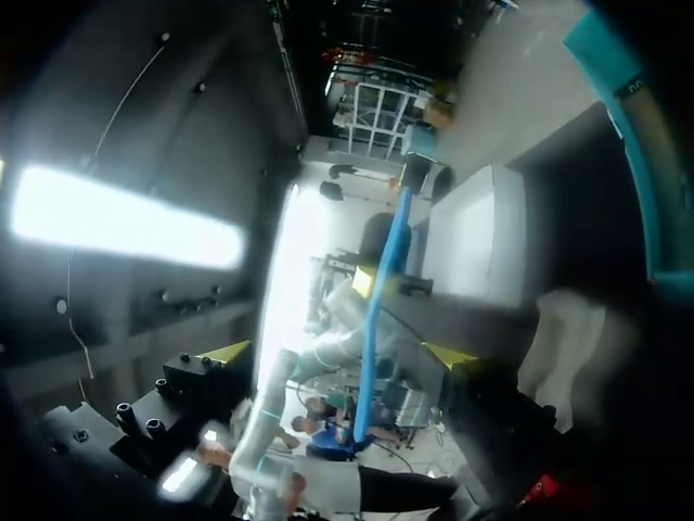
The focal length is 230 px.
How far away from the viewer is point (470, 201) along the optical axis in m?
0.46

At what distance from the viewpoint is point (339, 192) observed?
466.4 cm

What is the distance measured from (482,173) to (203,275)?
13.007ft

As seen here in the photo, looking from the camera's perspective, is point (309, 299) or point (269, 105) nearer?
point (309, 299)

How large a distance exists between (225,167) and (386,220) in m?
3.67

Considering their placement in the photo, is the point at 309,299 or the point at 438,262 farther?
the point at 309,299

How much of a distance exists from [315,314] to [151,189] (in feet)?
7.53

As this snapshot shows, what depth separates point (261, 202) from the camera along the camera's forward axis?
4757mm

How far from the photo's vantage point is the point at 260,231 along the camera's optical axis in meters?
4.75

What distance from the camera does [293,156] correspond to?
486.4cm

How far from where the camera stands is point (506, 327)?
0.37 meters

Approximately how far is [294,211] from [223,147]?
218.9 cm

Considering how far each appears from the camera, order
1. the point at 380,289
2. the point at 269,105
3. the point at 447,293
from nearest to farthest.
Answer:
the point at 380,289
the point at 447,293
the point at 269,105

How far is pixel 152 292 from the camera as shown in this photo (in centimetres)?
223.7

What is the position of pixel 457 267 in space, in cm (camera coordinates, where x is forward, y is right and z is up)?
(48.4, 27.3, -1.3)

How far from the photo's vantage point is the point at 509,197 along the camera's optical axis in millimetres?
359

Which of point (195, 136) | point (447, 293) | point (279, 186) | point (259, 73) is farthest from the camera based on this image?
point (279, 186)

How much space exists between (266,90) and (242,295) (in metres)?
4.14

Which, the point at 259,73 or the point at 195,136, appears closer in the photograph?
the point at 195,136

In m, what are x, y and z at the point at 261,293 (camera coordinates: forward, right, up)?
(4.727, -1.685, -0.685)

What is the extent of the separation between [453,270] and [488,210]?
17.6 centimetres

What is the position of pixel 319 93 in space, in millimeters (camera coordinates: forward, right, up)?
(3885, -433, 3548)

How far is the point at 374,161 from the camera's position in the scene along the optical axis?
4.72m
